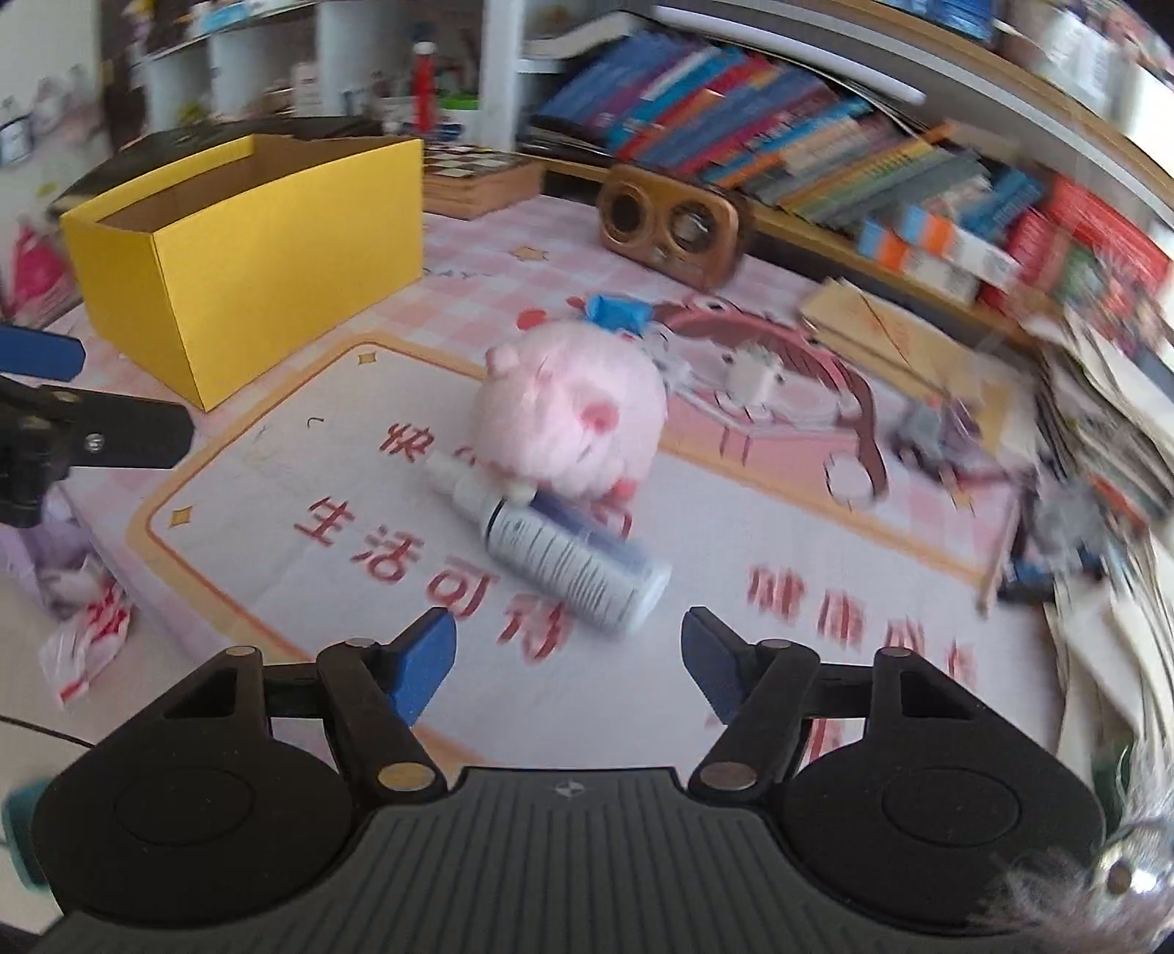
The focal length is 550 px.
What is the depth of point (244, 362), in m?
0.289
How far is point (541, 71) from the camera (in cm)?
55.6
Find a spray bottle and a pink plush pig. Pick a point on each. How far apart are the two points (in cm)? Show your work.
Spray bottle: pixel (551, 547), depth ≈ 20.6 cm
Pink plush pig: pixel (569, 414), depth ≈ 18.7 cm
Gap in the image plane ≈ 4.8 cm
Depth gap = 20.6 − 18.7 = 1.9 cm
Total distance = √(gap in the image plane² + depth gap²) = √(4.8² + 1.9²) = 5.2 cm
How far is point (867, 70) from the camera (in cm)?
38.9
